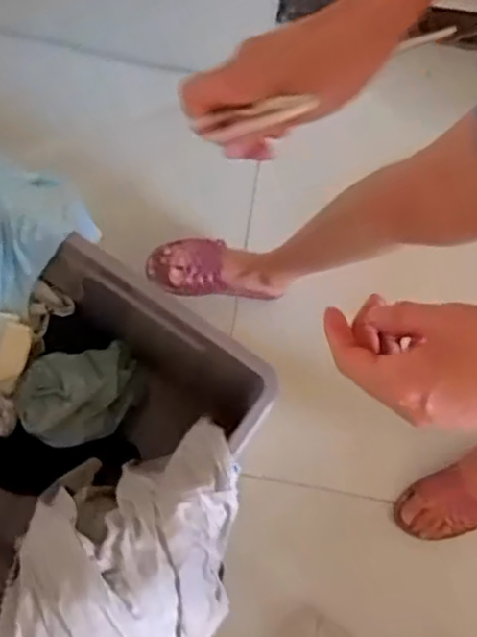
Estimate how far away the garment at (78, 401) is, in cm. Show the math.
Endpoints: (15, 392), (140, 391)
Real span ~ 17.1 cm
Span in the image = sqrt((140 - 15)**2 + (392 - 391)**2) = 125 px
Focal length ~ 720 px
Distance = focal length * real span / span in the image = 720 * 17.1 / 125 = 98.5 cm
